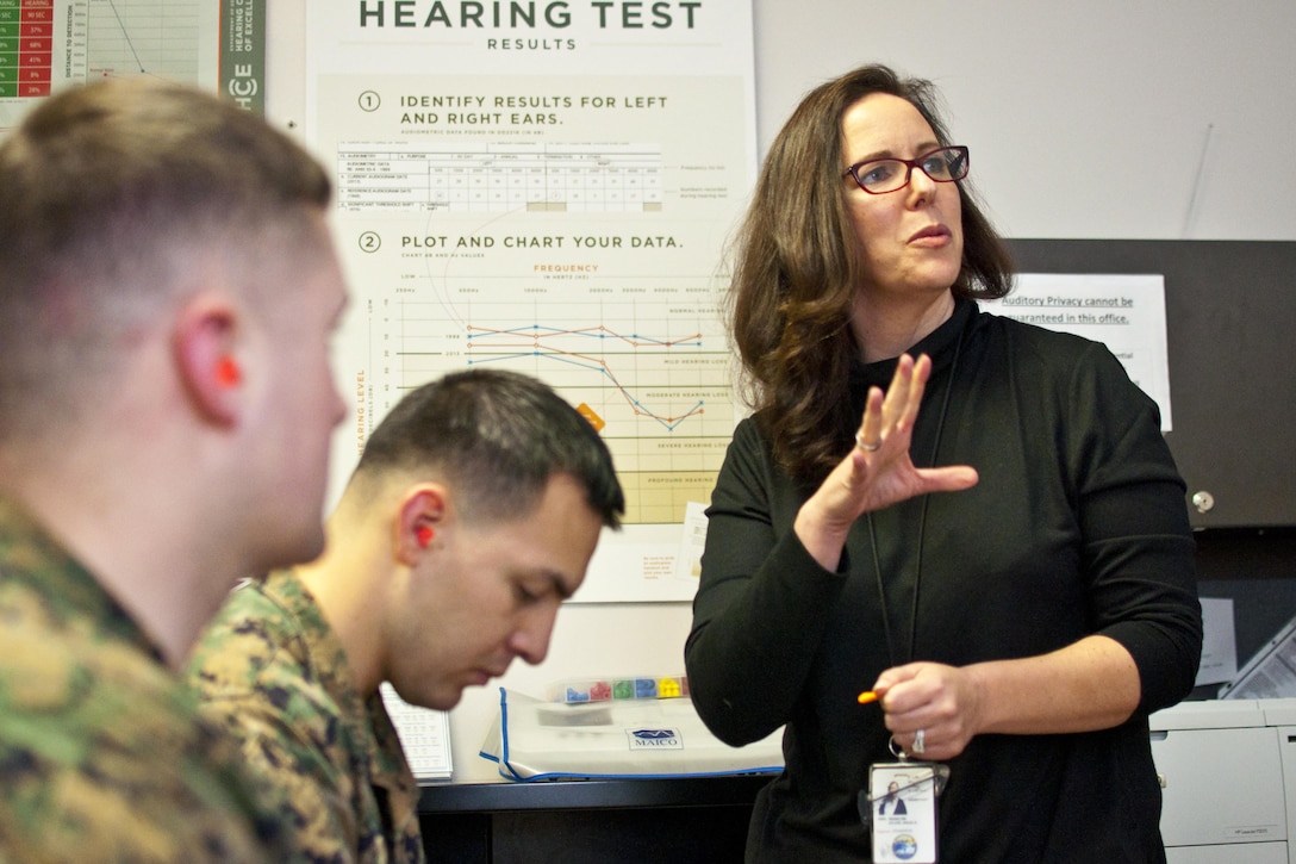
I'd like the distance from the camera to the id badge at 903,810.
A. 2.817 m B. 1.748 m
B
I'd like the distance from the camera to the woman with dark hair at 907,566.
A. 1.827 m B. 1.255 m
A
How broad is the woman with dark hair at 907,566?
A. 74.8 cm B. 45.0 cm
B
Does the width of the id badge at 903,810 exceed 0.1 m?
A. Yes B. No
B
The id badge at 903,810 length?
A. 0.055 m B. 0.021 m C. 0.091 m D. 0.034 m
C
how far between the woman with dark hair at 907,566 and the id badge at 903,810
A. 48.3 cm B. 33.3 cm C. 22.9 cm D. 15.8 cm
C
